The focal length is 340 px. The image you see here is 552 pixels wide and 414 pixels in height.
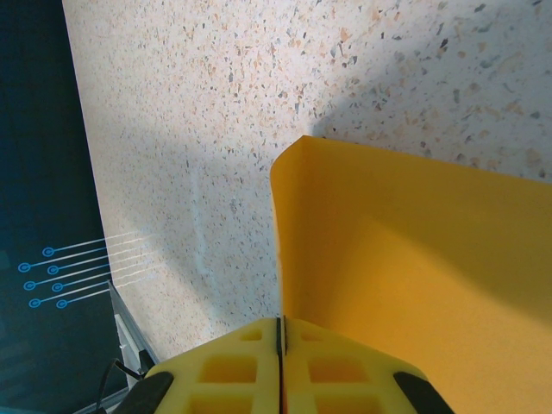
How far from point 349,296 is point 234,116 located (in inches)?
4.37

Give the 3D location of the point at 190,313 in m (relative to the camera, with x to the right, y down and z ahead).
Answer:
(-0.080, 0.095, 0.310)

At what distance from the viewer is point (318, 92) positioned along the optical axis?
0.130 m

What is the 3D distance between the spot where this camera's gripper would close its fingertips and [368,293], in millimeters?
44

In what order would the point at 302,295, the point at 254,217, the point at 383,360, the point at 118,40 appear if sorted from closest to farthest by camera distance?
the point at 383,360 < the point at 302,295 < the point at 254,217 < the point at 118,40

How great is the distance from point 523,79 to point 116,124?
38.9 cm

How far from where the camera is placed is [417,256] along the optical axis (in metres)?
0.104

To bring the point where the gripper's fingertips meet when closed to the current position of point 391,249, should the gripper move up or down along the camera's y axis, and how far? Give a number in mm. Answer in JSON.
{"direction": "up", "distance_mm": 22}

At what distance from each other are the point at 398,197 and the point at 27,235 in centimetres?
65.7

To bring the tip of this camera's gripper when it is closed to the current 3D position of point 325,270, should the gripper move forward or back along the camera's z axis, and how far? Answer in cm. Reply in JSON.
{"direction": "forward", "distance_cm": 4.5}

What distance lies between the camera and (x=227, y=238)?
217mm

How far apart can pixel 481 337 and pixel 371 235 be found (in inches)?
1.70

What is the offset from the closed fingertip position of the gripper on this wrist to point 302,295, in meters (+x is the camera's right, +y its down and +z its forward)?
(0.010, 0.003, 0.057)

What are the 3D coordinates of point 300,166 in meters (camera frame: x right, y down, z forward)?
(0.009, -0.017, 0.132)

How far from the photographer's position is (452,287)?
0.320 ft

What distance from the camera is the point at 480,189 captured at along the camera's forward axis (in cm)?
8.8

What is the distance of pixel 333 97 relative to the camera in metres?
0.125

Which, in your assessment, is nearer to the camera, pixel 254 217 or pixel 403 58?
pixel 403 58

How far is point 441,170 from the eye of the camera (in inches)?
3.77

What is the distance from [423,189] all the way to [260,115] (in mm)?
91

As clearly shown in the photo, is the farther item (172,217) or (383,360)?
(172,217)

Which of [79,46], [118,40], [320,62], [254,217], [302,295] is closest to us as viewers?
[320,62]

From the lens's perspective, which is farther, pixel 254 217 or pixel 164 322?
pixel 164 322

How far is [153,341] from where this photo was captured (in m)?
0.463

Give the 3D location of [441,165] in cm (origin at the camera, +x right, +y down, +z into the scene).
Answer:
(4.7, -1.3, 9.6)

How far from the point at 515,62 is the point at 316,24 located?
0.229ft

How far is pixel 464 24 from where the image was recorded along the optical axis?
0.086 m
